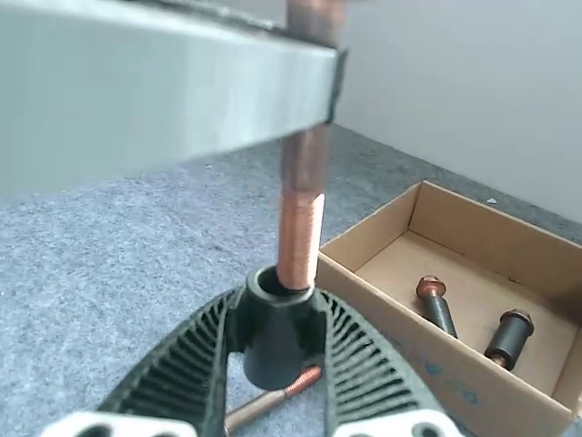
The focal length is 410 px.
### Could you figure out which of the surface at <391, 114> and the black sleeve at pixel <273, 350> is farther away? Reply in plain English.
The farther one is the surface at <391, 114>.

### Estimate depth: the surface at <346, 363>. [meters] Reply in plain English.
0.090 m from the camera.

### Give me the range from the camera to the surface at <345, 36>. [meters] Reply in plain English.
It's roughly 0.530 m from the lens.

